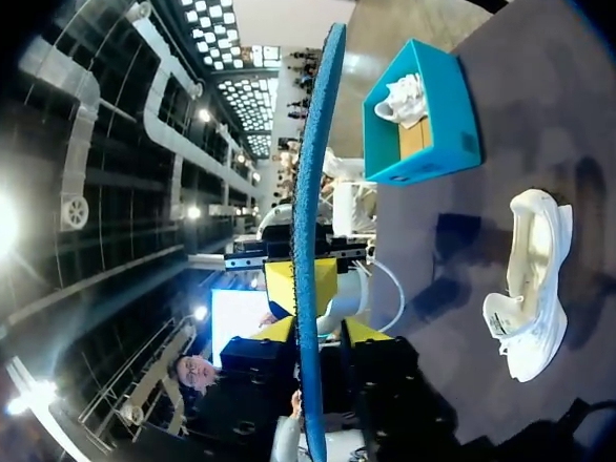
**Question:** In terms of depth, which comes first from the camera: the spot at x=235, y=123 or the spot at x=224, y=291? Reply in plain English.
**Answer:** The spot at x=224, y=291, it seems.

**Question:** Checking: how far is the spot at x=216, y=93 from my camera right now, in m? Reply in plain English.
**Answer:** Maybe 6.45 m.

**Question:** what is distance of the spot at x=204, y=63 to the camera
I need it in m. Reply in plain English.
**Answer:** The camera is 5.20 m from the spot at x=204, y=63.

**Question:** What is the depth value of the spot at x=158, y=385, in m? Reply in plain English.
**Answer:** It's about 3.55 m away.

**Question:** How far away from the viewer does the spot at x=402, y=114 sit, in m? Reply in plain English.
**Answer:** Roughly 0.53 m from the viewpoint.

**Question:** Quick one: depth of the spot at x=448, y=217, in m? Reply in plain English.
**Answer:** About 0.47 m.

